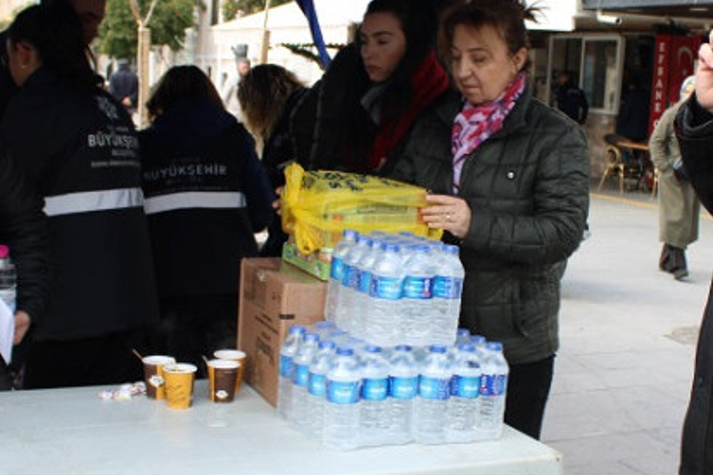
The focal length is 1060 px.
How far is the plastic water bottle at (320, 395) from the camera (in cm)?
243.0
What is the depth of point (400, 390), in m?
2.436
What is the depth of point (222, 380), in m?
2.766
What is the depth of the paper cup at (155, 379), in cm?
279.9
